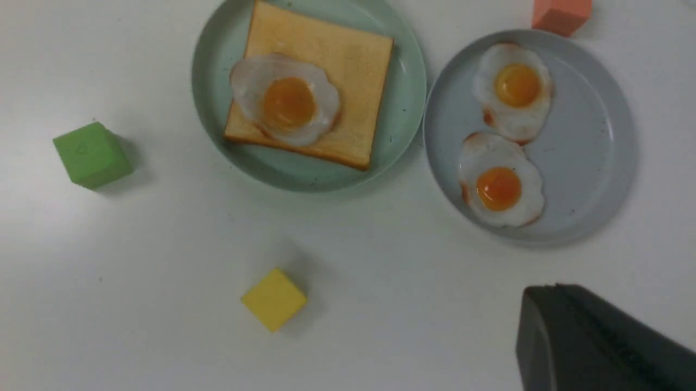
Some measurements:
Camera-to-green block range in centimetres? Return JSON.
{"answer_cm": 34.8}

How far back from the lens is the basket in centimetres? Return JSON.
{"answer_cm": null}

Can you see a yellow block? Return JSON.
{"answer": true}

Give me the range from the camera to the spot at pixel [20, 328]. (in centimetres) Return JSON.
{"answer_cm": 36.3}

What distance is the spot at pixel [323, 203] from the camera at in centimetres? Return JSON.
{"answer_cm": 40.3}

